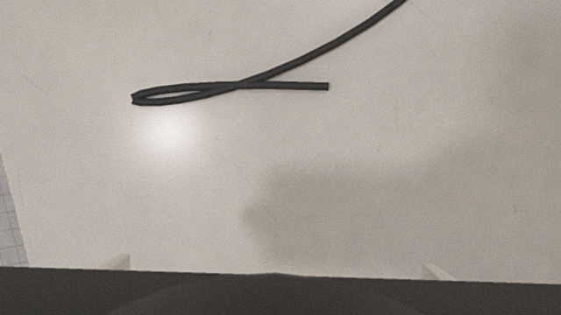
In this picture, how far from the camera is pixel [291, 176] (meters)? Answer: about 0.250 m
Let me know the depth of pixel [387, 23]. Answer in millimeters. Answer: about 241 mm
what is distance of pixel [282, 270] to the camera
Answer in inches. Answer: about 10.1 in
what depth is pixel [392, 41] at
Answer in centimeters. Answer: about 24.2 cm
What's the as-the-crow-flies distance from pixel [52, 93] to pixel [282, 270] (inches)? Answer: about 7.1 in
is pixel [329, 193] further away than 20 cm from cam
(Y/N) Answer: Y
